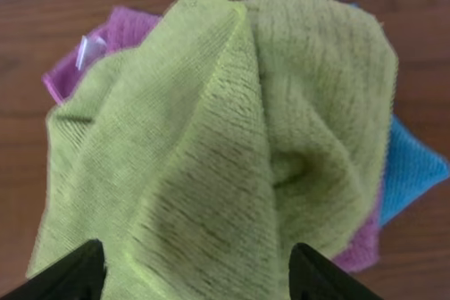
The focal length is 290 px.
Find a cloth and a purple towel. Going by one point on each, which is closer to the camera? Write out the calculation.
Cloth: pixel (163, 124), depth: about 12.9 cm
Purple towel: pixel (129, 25), depth: about 19.4 cm
Compare the depths: 12.9 < 19.4
Answer: cloth
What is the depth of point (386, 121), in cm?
12.9
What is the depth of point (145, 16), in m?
0.199
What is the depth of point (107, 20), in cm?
22.3
